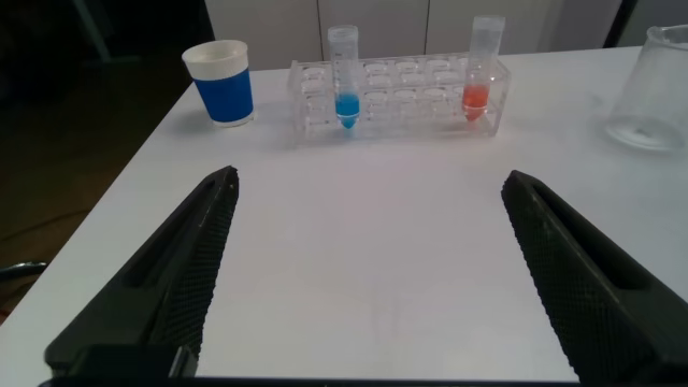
Prompt: Can you see whether pixel [95, 26] or pixel [188, 137] is farther from the camera? Answer in JSON.
Response: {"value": "pixel [95, 26]"}

Prompt: Is pixel [572, 17] set back farther from the camera than pixel [104, 245]? Answer in JSON.
Response: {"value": true}

Prompt: Can you tell me whether pixel [577, 360] or pixel [514, 239] is closer to the camera? Answer in JSON.
Response: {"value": "pixel [577, 360]"}

Prompt: how far apart pixel [572, 17] and pixel [95, 26]
(in centimeters) Answer in JSON.
Response: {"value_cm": 345.5}

Prompt: depth from camera for pixel [499, 329]
(in centimeters) Answer in JSON.
Response: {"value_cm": 23.3}

Prompt: Can you estimate how far pixel [514, 239] is from pixel [188, 137] (centimeters)? Answer in JSON.
Response: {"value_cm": 39.3}

